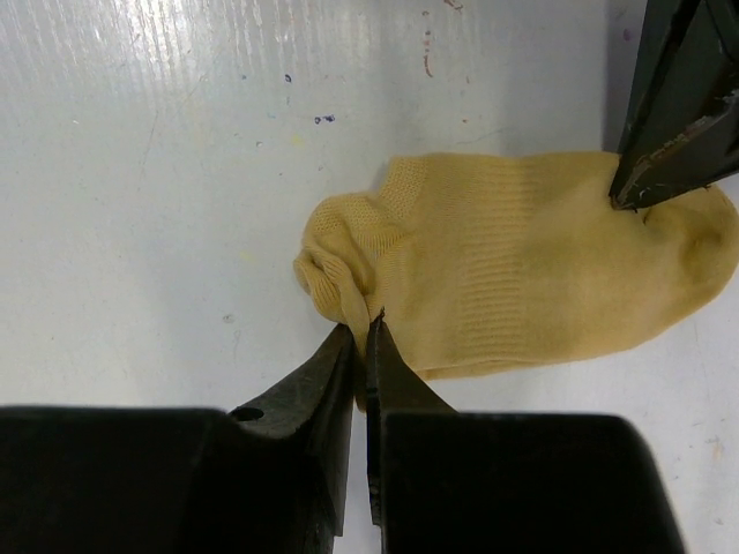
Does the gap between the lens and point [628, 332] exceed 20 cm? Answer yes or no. no
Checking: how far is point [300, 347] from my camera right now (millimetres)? around 165 mm
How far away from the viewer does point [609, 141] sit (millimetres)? around 157 mm
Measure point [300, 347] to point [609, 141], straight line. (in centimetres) around 13.1 cm
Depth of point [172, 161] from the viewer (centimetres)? around 14.1 cm
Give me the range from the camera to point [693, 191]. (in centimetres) around 15.5 cm
